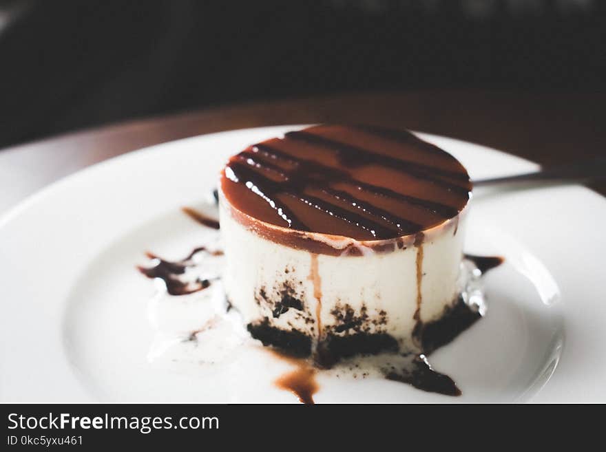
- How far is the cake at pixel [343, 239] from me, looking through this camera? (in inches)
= 11.3
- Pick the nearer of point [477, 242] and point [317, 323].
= point [317, 323]
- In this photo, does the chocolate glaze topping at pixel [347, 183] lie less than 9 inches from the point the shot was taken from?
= Nope.
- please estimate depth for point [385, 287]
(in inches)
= 11.8
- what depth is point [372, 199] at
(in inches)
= 11.9
